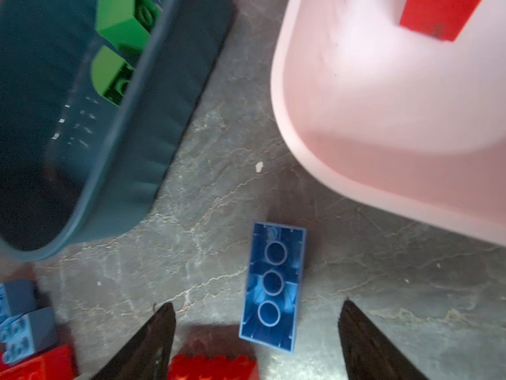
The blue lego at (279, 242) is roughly 3.1 cm across.
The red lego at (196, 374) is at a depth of 13.7 cm.
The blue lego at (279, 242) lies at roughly 13.0 cm from the camera.
